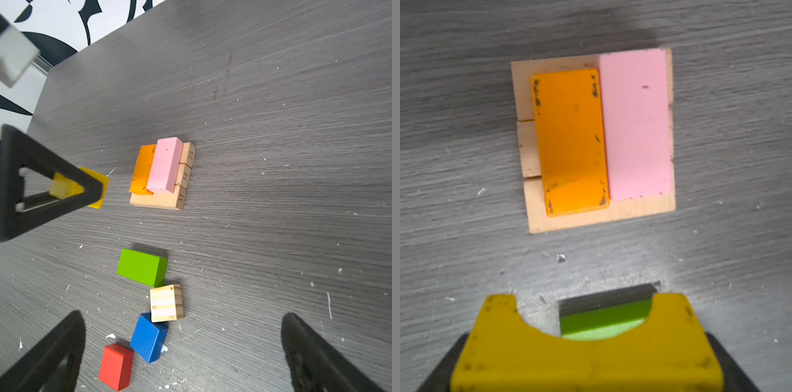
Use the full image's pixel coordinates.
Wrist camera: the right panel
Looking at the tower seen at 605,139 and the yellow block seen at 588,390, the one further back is the tower.
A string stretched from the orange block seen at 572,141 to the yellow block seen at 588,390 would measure 91 mm.
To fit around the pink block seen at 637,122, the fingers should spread 30 mm.
